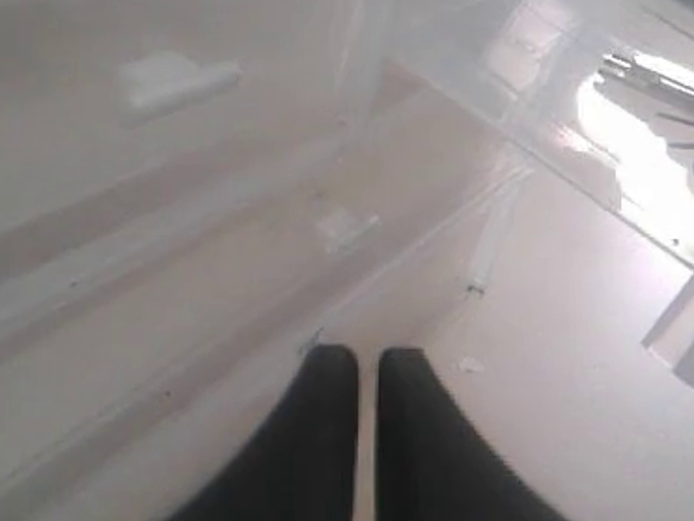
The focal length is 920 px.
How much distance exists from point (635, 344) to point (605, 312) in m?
0.022

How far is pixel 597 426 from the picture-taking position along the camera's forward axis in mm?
367

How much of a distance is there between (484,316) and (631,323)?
76 millimetres

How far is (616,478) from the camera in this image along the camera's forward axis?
346 millimetres

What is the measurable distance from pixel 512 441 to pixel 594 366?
0.224ft

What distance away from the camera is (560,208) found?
19.93 inches

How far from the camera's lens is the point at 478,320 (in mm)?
406

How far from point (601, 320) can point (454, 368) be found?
91mm

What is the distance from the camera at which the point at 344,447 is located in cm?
9.4

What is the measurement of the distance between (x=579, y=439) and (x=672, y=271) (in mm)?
156

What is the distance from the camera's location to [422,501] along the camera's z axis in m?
0.078

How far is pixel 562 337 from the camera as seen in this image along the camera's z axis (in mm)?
409

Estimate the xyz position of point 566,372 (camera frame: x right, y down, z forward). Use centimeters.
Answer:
(9.3, 4.7, 39.1)

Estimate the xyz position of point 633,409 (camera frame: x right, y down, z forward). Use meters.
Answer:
(0.118, 0.061, 0.380)

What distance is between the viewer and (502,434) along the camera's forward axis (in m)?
0.352

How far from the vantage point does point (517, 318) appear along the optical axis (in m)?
0.413

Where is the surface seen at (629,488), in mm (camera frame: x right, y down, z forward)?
(105, 84, 344)
